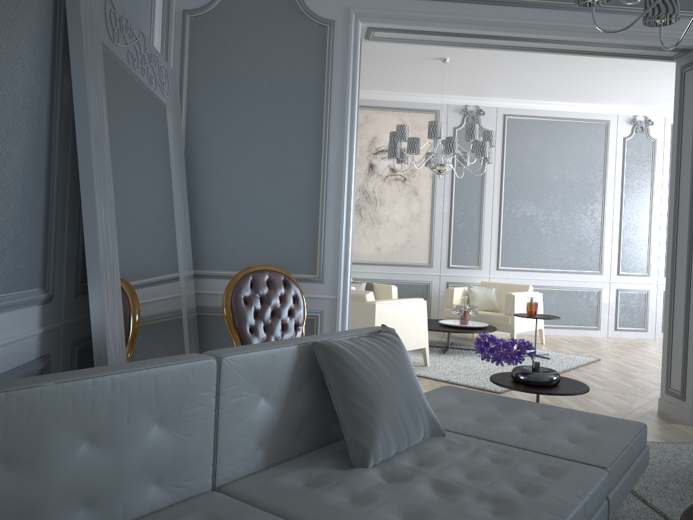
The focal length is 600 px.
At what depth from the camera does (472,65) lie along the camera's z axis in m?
5.79

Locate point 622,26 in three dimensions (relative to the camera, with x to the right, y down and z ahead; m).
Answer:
(1.57, -1.26, 3.40)

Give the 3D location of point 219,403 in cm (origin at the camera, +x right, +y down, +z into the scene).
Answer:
(-30, 36, 142)

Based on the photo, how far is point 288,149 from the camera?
3.28 meters

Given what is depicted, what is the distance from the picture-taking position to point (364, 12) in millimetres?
3304

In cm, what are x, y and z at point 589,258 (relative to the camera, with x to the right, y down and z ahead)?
(290, 10, 715)

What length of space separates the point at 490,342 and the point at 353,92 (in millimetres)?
1614

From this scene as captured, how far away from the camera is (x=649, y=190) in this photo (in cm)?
719

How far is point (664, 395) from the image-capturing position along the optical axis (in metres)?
3.73

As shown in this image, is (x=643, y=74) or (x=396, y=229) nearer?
(x=643, y=74)

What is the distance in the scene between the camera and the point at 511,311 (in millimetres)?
5913

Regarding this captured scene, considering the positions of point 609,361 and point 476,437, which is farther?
point 609,361

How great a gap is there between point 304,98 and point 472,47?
1.14 meters

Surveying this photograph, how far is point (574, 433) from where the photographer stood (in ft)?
6.45

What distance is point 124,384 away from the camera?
1.21 meters

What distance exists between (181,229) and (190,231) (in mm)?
291

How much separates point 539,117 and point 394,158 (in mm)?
2454

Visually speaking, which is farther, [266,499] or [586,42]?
[586,42]

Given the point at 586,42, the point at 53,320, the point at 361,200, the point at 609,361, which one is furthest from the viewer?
the point at 361,200

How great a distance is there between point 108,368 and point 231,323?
166 centimetres

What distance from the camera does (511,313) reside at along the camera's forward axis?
591 centimetres

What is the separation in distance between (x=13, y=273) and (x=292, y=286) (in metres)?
1.67

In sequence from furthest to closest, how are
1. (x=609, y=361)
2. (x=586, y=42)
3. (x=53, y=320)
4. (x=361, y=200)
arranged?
1. (x=361, y=200)
2. (x=609, y=361)
3. (x=586, y=42)
4. (x=53, y=320)
